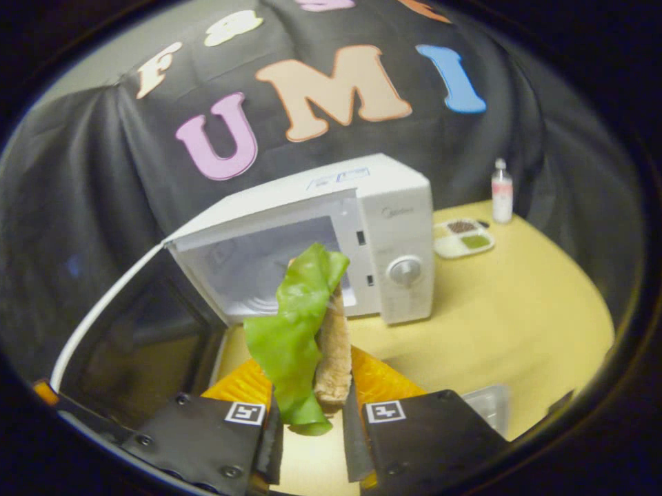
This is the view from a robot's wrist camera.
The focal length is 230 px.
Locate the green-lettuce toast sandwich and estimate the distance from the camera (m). [310, 331], 0.098 meters
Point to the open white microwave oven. [350, 241]
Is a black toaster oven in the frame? nope
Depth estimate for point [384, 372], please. around 0.096 meters
